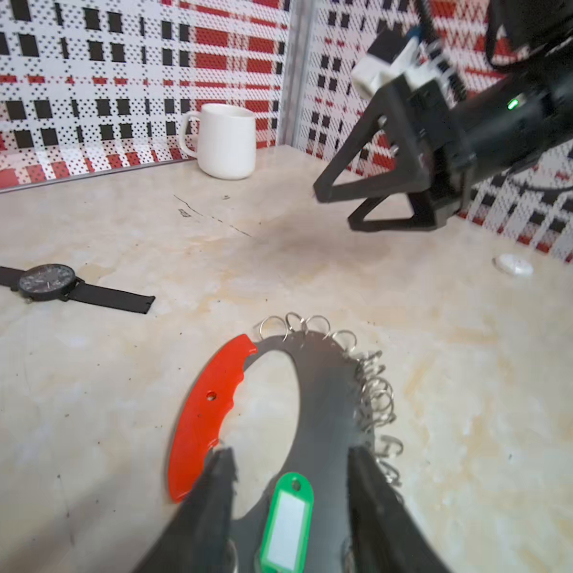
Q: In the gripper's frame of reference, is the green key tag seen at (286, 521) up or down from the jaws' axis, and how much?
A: Down 10 cm.
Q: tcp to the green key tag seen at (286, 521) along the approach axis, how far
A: About 4 cm.
